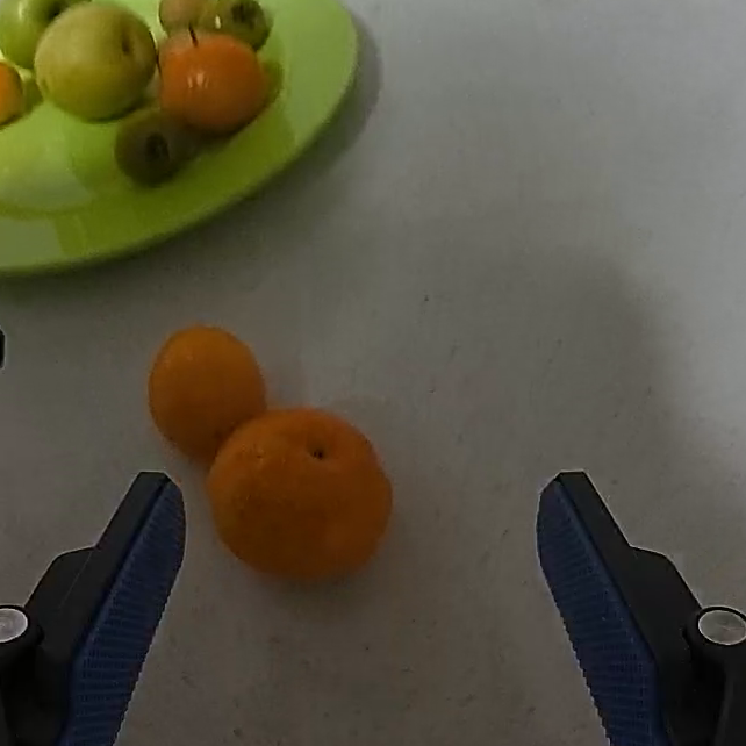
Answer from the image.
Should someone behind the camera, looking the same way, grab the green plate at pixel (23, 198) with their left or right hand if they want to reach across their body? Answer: right
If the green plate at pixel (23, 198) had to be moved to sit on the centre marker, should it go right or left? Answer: right
